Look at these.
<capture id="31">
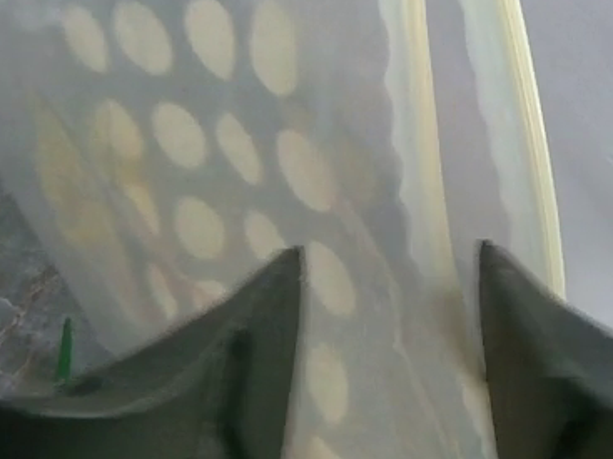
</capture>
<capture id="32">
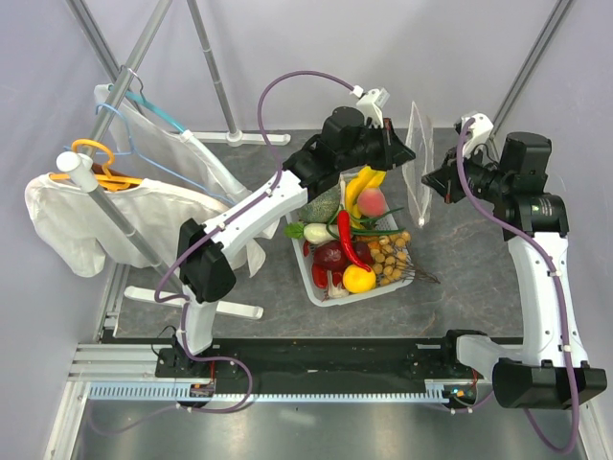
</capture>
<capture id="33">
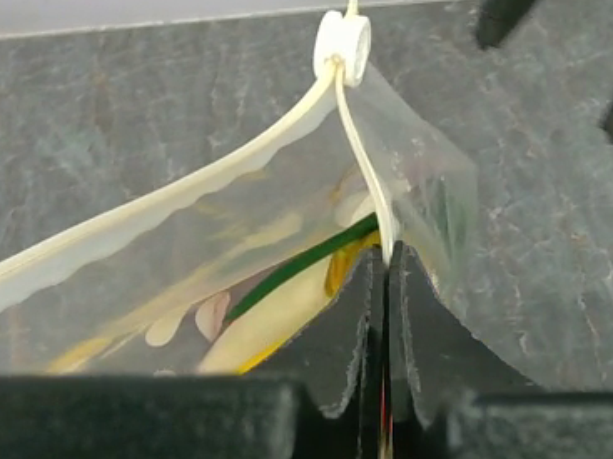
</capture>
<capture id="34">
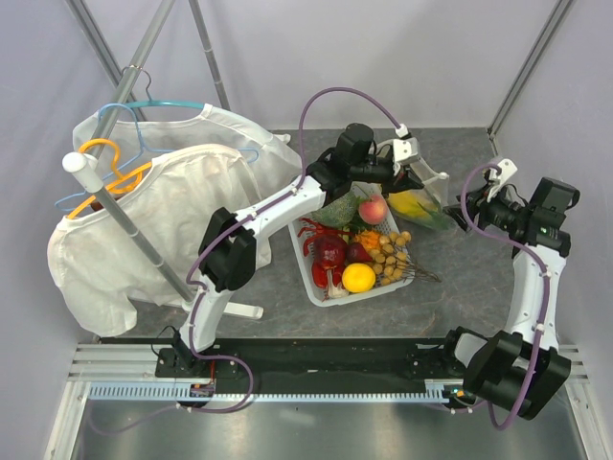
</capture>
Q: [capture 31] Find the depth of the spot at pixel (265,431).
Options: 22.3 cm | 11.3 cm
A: 11.3 cm
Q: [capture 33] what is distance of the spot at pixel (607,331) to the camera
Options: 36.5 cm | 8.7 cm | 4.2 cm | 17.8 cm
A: 36.5 cm
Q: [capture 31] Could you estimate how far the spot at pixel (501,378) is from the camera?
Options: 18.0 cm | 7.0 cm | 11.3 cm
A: 11.3 cm
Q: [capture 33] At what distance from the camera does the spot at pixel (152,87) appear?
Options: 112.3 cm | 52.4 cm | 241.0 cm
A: 52.4 cm
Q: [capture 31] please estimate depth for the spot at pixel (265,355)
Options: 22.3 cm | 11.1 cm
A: 11.1 cm
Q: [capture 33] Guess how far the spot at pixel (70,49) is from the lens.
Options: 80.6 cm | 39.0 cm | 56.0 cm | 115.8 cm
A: 56.0 cm
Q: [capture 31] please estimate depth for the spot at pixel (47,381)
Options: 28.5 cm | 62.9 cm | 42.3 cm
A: 42.3 cm
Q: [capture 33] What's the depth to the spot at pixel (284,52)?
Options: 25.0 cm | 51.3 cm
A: 51.3 cm
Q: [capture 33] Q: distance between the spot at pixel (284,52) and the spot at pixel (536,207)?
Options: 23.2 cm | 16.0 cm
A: 23.2 cm
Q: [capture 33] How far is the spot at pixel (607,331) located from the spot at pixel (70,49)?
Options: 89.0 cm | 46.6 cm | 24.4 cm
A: 46.6 cm
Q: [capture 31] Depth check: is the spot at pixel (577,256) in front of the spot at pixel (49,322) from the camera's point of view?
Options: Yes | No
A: No
